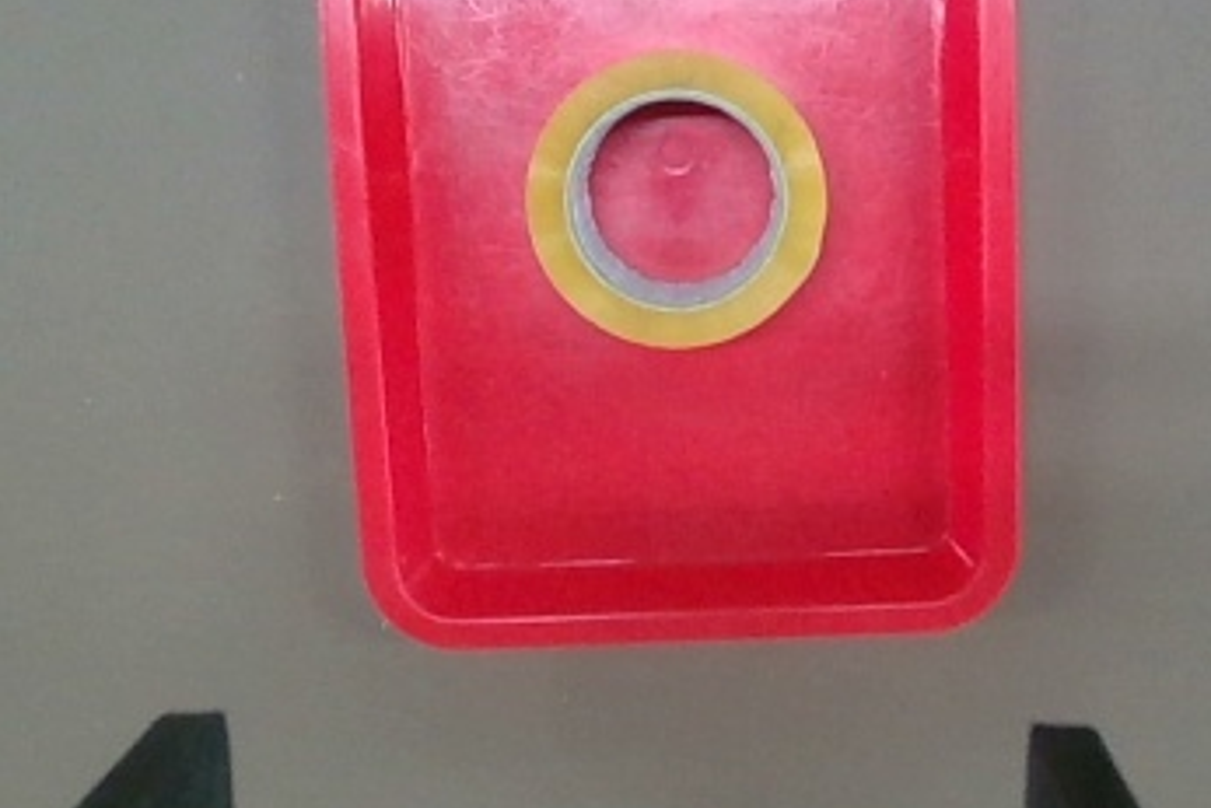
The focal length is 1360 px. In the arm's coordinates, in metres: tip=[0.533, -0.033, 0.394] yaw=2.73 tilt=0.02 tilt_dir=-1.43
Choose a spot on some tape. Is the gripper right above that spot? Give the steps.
Tape: pixel (663, 313)
Going straight down, the gripper lands at: (702, 331)
Offset right in the image ≈ -0.014 m
Offset up in the image ≈ 0.008 m
Image right, in the arm's axes = (cos(yaw), sin(yaw)) = (cos(2.73), sin(2.73)) = (-0.916, 0.400)
Image up, in the arm's axes = (-sin(yaw), cos(yaw)) = (-0.400, -0.916)
Move = offset right × image right + offset up × image up = -0.014 × (-0.916, 0.400) + 0.008 × (-0.400, -0.916) = (0.010, -0.013) m
Target = tip + move = (0.533, -0.033) + (0.010, -0.013) = (0.543, -0.046) m
Length of the move = √(0.010² + (-0.013)²) = 0.016 m
Lined up (within 0.02 m)? 0.016 < 0.02, so yes
